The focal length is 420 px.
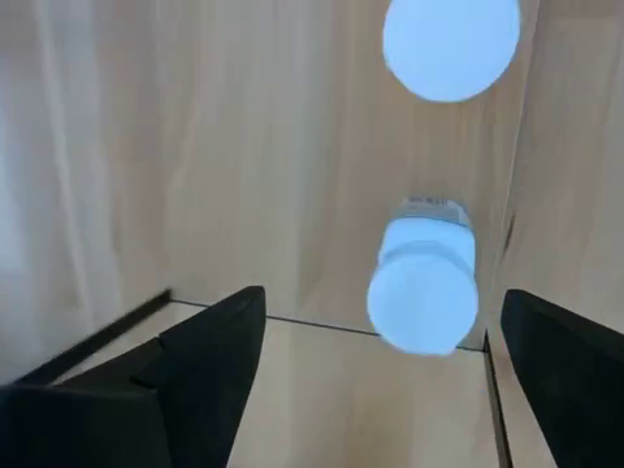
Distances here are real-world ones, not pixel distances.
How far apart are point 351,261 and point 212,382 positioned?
0.170m

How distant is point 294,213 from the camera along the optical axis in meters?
0.241

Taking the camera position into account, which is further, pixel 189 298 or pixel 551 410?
pixel 189 298

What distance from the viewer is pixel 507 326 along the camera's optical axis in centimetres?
9.9

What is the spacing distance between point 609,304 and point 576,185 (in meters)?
0.080

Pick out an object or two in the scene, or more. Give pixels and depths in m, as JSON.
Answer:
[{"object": "white bottle", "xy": [421, 298], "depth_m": 0.147}]

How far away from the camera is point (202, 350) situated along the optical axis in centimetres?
7.3

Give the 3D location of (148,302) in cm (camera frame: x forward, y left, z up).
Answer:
(26.3, 9.9, -4.2)

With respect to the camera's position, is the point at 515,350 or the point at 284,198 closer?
the point at 515,350

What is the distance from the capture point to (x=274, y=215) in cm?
24.5

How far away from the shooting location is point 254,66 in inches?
8.93

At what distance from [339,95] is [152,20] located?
0.493ft

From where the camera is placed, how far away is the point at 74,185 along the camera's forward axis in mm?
338

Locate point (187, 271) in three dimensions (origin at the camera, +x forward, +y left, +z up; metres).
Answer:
(0.274, 0.078, -0.024)

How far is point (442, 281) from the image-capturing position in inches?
5.64

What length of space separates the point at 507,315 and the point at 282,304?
6.88 inches

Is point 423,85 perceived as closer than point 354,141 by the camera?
Yes

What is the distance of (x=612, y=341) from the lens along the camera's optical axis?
69mm
